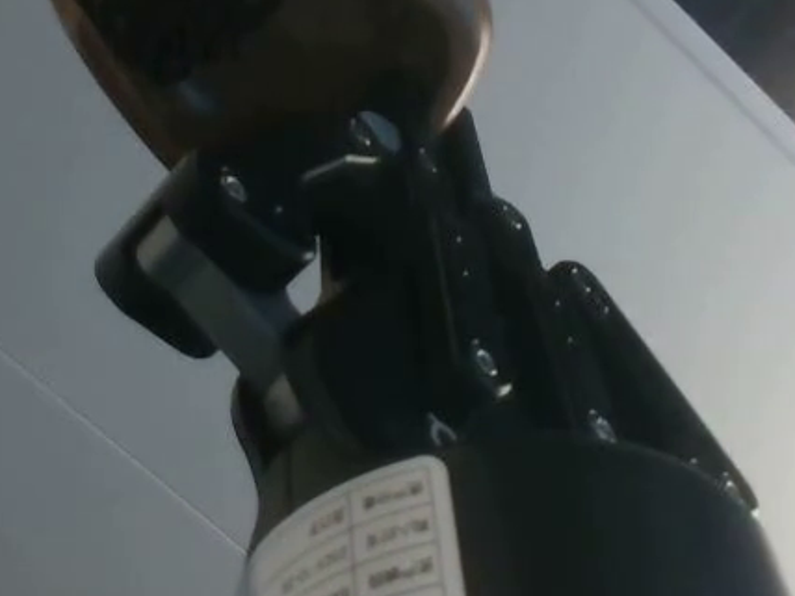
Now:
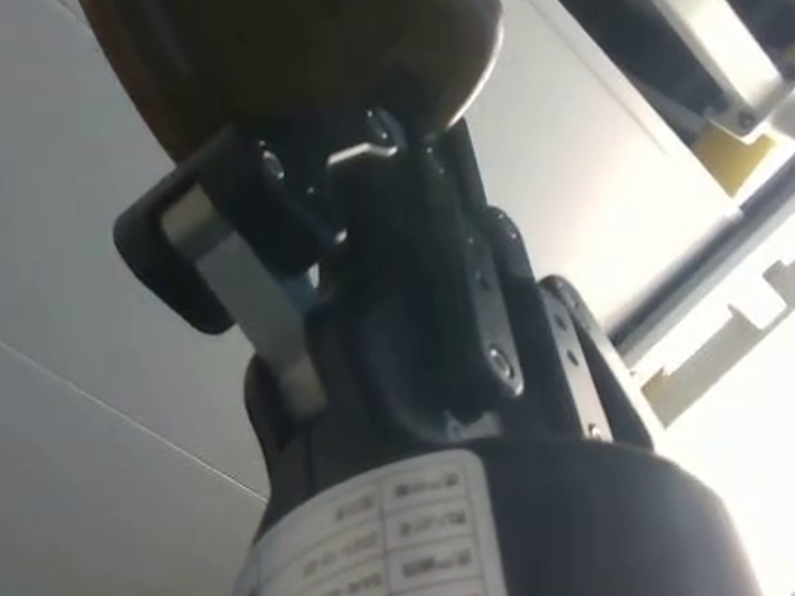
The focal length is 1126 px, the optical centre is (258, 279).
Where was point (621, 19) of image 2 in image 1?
out of view
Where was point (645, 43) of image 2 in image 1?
out of view
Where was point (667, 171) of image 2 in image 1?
out of view
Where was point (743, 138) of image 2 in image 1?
out of view
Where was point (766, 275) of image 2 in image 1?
out of view
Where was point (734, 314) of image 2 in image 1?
out of view
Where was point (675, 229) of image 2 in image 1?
out of view
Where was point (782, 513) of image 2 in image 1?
out of view
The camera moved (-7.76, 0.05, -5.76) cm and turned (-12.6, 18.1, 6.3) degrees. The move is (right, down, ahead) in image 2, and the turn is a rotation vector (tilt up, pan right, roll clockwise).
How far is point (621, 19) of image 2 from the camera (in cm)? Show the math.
Same point in image 1: out of view, so can't triangulate
Estimated depth: about 283.4 cm
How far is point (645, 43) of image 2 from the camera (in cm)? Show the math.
Same point in image 1: out of view, so can't triangulate
Estimated depth: about 290.1 cm
